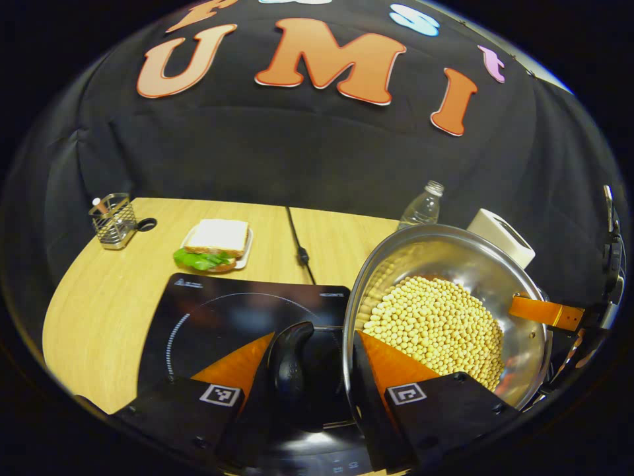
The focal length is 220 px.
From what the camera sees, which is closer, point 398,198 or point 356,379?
point 356,379

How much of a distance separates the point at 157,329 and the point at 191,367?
2.79 inches

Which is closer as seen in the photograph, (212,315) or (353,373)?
(353,373)

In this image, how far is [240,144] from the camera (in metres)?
0.439

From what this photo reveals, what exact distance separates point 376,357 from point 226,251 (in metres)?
0.294

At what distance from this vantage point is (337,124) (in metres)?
0.436

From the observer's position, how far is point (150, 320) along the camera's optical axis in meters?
0.198

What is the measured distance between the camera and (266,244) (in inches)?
16.60

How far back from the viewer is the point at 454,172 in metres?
0.522

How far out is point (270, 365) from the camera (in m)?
0.098

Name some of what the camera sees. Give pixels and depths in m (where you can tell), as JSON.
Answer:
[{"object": "black cable", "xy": [301, 251]}, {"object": "plate", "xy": [244, 259], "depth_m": 0.349}, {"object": "steel pot", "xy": [457, 260], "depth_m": 0.219}, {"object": "wire utensil holder", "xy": [113, 221]}, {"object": "black induction cooktop", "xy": [232, 310], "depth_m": 0.231}]

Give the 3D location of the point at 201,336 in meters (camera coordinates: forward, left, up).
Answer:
(0.187, 0.128, -0.124)

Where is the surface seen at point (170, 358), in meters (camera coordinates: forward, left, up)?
(0.147, 0.154, -0.145)

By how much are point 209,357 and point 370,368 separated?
171mm

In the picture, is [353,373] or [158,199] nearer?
[353,373]

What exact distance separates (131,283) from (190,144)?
39.3 centimetres

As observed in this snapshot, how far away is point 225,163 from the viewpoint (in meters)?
0.467

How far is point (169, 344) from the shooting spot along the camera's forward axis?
0.162 metres
